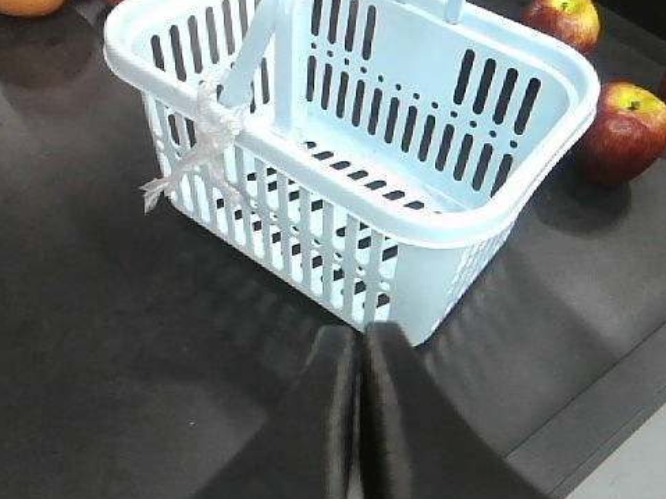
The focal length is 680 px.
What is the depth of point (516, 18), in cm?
75.0
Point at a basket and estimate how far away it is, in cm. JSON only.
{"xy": [346, 159], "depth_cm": 56.1}
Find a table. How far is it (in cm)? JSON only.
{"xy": [68, 352], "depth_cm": 42.5}
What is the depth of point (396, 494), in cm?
7.0
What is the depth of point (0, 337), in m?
0.429
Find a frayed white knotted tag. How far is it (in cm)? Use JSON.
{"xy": [195, 159], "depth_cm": 35.5}
